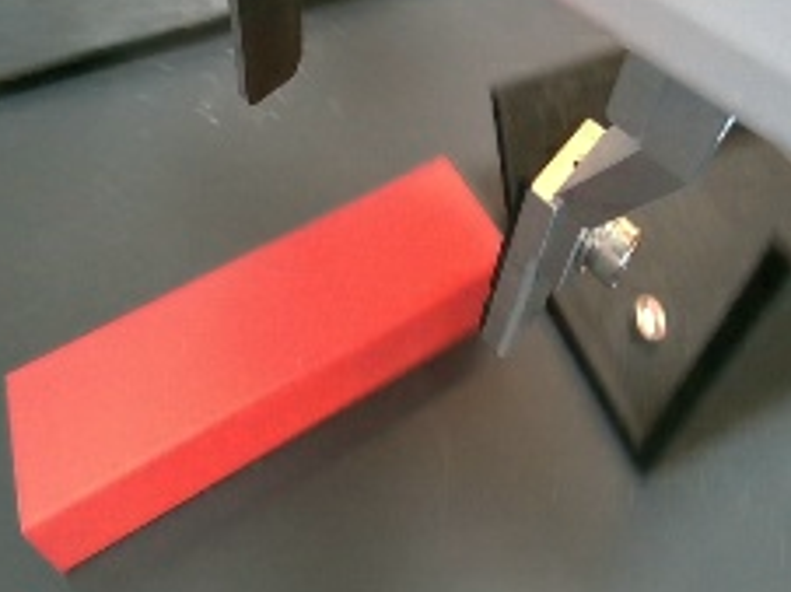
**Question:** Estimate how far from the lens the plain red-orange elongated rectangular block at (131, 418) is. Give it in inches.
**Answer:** Looking through the camera, the plain red-orange elongated rectangular block at (131, 418) is about 5.9 in away.

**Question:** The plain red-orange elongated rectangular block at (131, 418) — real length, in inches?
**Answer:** The real-world length of the plain red-orange elongated rectangular block at (131, 418) comes to approximately 5.9 in.

